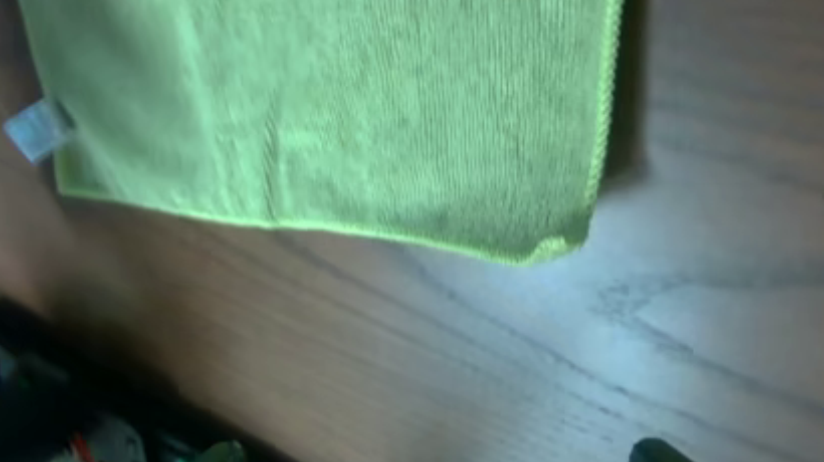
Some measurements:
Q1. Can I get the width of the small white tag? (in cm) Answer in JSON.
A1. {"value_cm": 2.5}

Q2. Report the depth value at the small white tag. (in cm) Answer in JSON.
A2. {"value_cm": 33.0}

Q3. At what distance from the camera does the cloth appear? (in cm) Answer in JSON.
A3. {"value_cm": 23.9}

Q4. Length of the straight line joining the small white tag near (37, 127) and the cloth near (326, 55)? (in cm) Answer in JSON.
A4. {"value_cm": 18.6}

